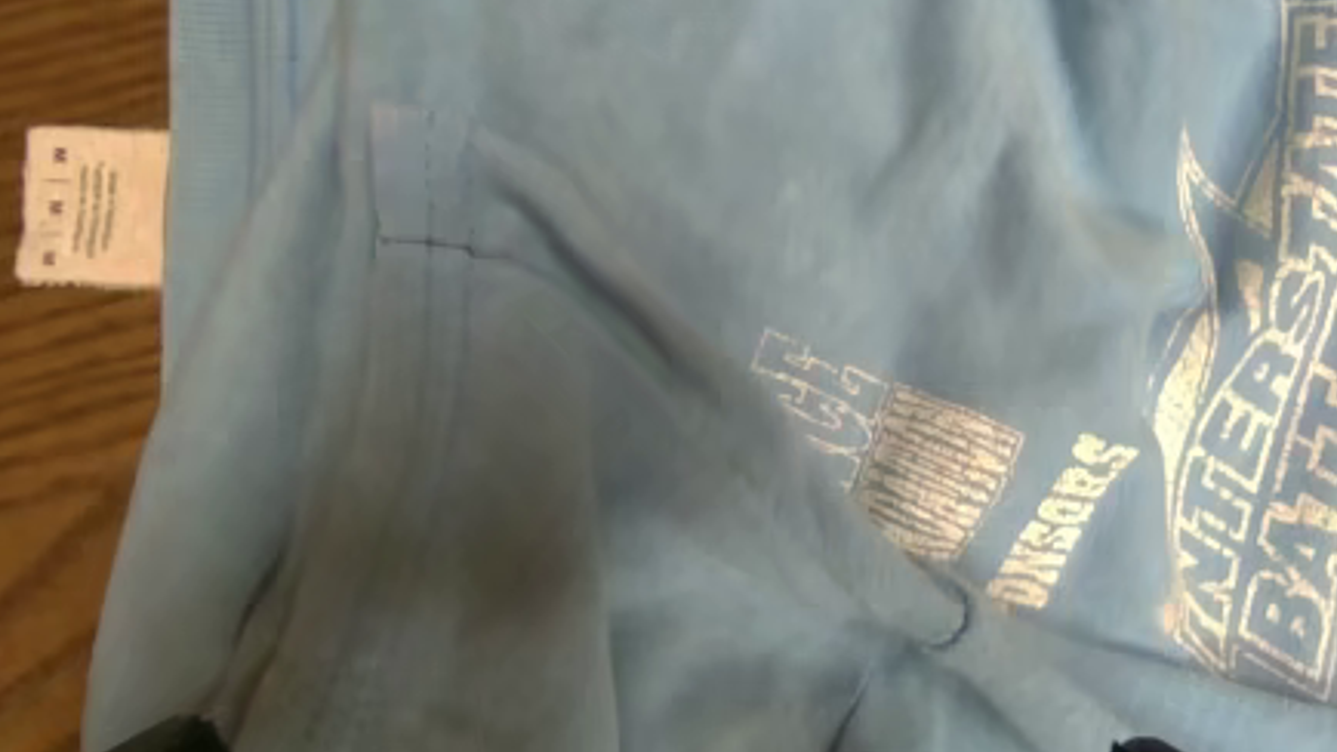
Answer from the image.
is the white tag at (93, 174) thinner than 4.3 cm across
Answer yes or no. yes
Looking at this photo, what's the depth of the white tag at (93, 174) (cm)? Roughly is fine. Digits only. 17
